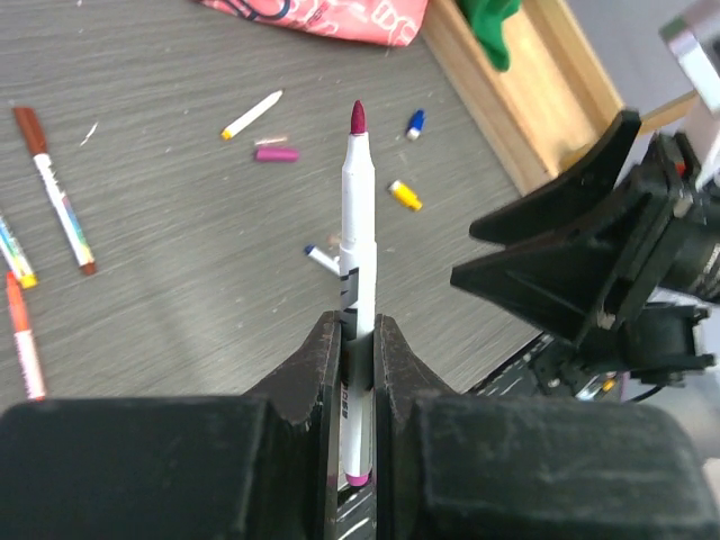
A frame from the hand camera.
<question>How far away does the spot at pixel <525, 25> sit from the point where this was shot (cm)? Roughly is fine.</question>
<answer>The spot at pixel <525, 25> sits about 66 cm away.</answer>
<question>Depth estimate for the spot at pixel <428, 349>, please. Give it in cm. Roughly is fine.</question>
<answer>I'd estimate 47 cm.</answer>
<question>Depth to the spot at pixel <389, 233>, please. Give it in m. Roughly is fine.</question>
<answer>I'd estimate 0.48 m.</answer>
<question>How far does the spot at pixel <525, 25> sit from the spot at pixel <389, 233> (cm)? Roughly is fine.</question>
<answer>About 44 cm, straight-line.</answer>
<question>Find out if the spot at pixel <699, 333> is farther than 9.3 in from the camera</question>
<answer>Yes.</answer>
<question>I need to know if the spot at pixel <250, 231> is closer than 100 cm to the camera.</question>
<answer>Yes.</answer>
